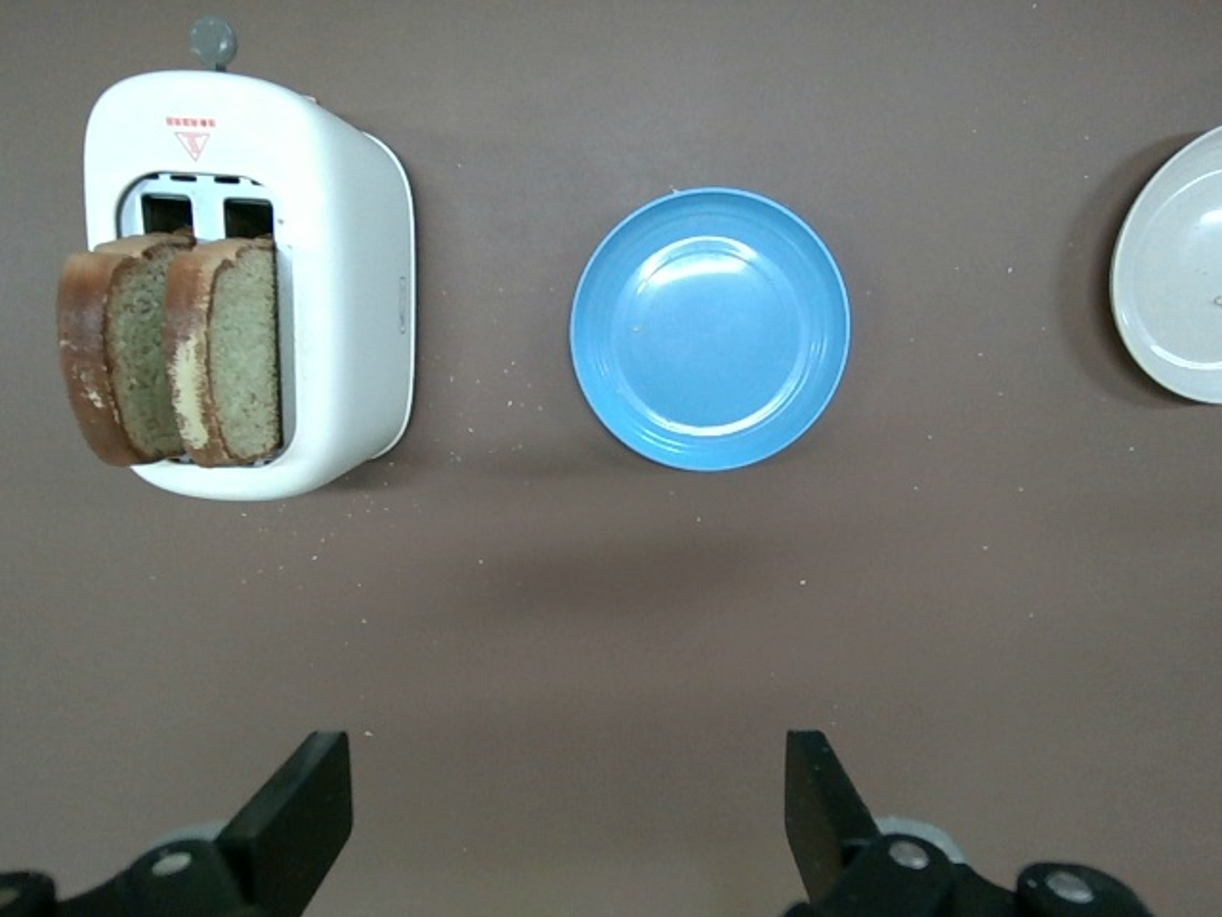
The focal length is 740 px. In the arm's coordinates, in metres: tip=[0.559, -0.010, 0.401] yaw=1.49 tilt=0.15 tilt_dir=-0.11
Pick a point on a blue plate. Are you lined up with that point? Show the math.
Blue plate: at (711, 306)
Spot straight below the gripper: (605, 426)
Offset right in the image ≈ 0.079 m
Offset up in the image ≈ 0.082 m
Image right, in the arm's axes = (cos(yaw), sin(yaw)) = (cos(1.49), sin(1.49)) = (0.081, 0.997)
Image up, in the arm's axes = (-sin(yaw), cos(yaw)) = (-0.997, 0.081)
Move = offset right · image right + offset up · image up = 0.079 · (0.081, 0.997) + 0.082 · (-0.997, 0.081) = (-0.075, 0.085) m
Target = tip + move = (0.559, -0.010) + (-0.075, 0.085) = (0.484, 0.075) m
Length of the move = √((-0.075)² + 0.085²) = 0.113 m
Lined up (within 0.02 m)? 0.113 ≥ 0.02, so no
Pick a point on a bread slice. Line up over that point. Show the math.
Bread slice: at (222, 348)
Spot straight below the gripper: (605, 426)
Offset right in the image ≈ -0.167 m
Offset up in the image ≈ 0.076 m
Image right, in the arm's axes = (cos(yaw), sin(yaw)) = (cos(1.49), sin(1.49)) = (0.081, 0.997)
Image up, in the arm's axes = (-sin(yaw), cos(yaw)) = (-0.997, 0.081)
Move = offset right · image right + offset up · image up = -0.167 · (0.081, 0.997) + 0.076 · (-0.997, 0.081) = (-0.089, -0.160) m
Target = tip + move = (0.559, -0.010) + (-0.089, -0.160) = (0.470, -0.170) m
Length of the move = √((-0.089)² + (-0.160)²) = 0.183 m
Lined up to begin with (within 0.02 m)? 0.183 ≥ 0.02, so no
